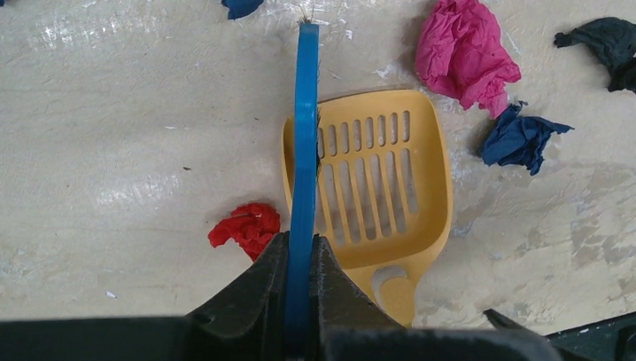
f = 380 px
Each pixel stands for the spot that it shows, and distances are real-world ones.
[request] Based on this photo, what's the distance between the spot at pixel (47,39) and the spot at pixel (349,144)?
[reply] 176 millimetres
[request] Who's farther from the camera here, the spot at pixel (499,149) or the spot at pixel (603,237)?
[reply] The spot at pixel (603,237)
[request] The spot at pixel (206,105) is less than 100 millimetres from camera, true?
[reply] Nope
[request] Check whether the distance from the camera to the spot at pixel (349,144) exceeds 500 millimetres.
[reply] Nope
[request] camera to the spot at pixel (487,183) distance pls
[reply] 288 millimetres
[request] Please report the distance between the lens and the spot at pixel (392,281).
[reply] 225 millimetres
